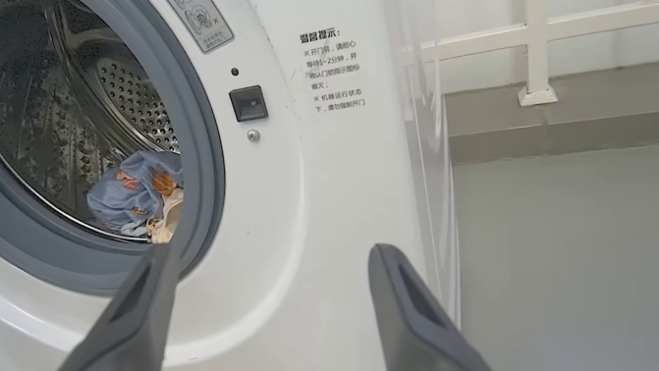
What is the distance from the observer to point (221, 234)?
1.208ft

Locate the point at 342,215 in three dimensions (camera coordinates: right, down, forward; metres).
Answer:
(0.008, 0.019, 0.311)

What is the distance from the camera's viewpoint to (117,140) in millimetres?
728

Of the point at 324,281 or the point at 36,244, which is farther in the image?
the point at 36,244

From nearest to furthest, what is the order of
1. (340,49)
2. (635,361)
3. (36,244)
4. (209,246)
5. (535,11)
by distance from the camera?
1. (340,49)
2. (209,246)
3. (36,244)
4. (635,361)
5. (535,11)

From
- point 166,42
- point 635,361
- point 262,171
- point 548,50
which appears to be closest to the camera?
point 166,42

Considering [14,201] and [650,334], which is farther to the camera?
[650,334]

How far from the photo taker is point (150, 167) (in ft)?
1.633

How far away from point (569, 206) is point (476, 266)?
0.209 meters

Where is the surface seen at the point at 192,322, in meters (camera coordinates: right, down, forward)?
(-0.125, 0.126, 0.430)

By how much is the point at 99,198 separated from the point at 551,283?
0.632m

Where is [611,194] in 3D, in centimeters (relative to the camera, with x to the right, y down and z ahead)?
(47.0, 1.6, 87.5)

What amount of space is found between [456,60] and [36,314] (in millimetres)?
927

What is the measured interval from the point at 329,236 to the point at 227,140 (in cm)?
9.4

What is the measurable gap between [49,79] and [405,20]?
0.589 metres

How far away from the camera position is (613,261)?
0.754 metres

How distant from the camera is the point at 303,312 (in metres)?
0.364

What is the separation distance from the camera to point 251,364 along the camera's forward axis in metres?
0.412

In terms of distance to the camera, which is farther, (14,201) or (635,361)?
(635,361)

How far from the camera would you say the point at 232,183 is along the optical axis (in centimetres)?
34.0

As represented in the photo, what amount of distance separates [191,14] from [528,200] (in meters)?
0.777

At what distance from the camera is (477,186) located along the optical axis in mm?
984

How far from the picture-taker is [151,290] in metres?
0.085
